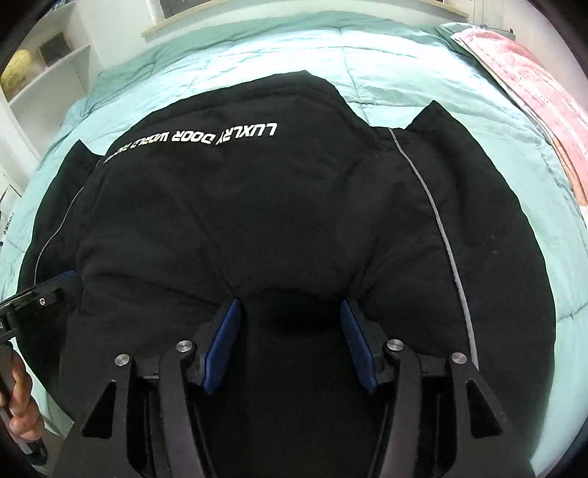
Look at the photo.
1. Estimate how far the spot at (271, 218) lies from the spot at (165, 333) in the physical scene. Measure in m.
0.077 m
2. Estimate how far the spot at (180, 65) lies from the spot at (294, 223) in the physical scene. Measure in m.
0.766 m
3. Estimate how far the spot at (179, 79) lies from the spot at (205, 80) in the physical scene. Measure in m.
0.125 m
